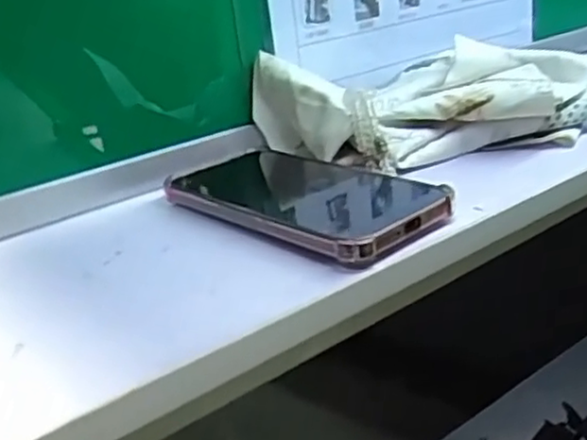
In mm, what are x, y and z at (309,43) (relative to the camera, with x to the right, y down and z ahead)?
(12, -129, 521)

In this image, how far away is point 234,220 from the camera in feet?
1.26

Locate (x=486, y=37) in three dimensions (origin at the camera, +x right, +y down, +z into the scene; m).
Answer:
(0.184, -0.174, 0.673)

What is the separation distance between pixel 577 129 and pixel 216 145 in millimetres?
244

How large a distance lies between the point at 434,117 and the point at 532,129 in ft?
0.24

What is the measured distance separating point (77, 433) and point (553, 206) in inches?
11.29

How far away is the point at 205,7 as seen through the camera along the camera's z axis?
0.60m

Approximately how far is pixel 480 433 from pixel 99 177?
22.77 inches

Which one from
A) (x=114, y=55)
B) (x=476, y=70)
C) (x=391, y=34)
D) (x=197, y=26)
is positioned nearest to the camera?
(x=476, y=70)

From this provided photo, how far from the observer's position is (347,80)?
55.1cm

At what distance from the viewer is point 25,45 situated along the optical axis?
28.42 inches

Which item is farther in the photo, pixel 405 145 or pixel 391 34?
pixel 391 34

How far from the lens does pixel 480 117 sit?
0.45 meters

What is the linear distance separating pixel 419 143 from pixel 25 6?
1.337 feet

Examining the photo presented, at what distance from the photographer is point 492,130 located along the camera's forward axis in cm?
46.0

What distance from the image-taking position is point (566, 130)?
0.48 m

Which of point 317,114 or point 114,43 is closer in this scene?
point 317,114

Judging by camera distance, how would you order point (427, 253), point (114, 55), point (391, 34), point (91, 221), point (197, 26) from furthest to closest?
point (114, 55) → point (197, 26) → point (391, 34) → point (91, 221) → point (427, 253)

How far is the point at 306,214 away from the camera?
57.2 cm

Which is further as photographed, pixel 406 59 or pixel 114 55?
pixel 114 55

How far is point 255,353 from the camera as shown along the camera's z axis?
295 mm

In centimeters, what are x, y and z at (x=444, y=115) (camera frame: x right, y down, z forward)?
(9.5, -6.6, 44.6)

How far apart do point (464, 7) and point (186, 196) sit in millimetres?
354
